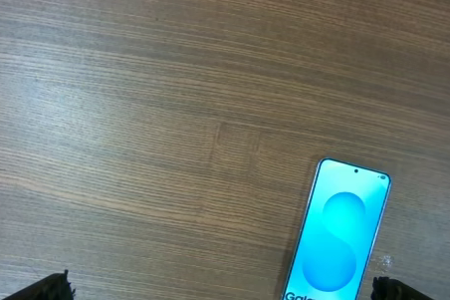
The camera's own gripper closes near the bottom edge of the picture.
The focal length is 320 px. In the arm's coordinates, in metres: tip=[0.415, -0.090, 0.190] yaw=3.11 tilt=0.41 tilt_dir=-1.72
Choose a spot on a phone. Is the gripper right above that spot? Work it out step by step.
Phone: pixel (350, 187)
Spot straight below the gripper: (215, 205)
Gap right in the picture ≈ 0.124 m
Gap up in the picture ≈ 0.018 m
Picture right, in the arm's axes = (cos(yaw), sin(yaw)) = (cos(3.11), sin(3.11)) = (-1.000, 0.032)
Picture up, in the arm's axes = (-sin(yaw), cos(yaw)) = (-0.032, -1.000)
Move = gap right × picture right + gap up × picture up = 0.124 × (-1.000, 0.032) + 0.018 × (-0.032, -1.000) = (-0.125, -0.014) m
Target = tip + move = (0.415, -0.090) + (-0.125, -0.014) = (0.290, -0.104) m
Distance to move = √((-0.125)² + (-0.014)²) = 0.126 m
Lined up (within 0.02 m)? 0.126 ≥ 0.02, so no
